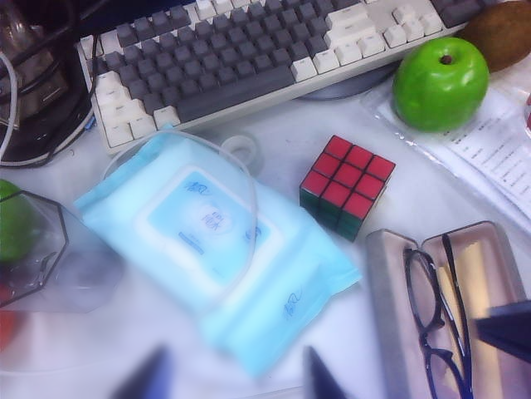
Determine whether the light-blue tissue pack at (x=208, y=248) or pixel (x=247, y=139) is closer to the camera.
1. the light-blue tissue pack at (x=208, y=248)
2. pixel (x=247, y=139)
1. the light-blue tissue pack at (x=208, y=248)
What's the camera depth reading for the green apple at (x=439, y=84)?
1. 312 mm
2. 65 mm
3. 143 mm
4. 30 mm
1. 312 mm
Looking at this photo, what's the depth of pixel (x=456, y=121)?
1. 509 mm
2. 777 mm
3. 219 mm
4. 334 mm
4. 334 mm
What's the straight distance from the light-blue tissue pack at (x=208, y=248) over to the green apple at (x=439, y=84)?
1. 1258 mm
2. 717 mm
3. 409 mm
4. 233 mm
4. 233 mm
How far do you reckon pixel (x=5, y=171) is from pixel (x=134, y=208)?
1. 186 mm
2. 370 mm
1. 186 mm
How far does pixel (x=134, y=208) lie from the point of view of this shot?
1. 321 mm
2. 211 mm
1. 321 mm
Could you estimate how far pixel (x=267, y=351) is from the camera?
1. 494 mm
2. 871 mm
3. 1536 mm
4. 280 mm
4. 280 mm
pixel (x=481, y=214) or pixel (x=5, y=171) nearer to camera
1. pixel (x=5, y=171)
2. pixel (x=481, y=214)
2. pixel (x=481, y=214)
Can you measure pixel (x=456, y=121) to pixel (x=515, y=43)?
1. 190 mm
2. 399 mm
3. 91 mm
3. 91 mm
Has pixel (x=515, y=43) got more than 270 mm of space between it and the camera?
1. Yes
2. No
1. Yes
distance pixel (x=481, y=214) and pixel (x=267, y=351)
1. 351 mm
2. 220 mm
2. 220 mm
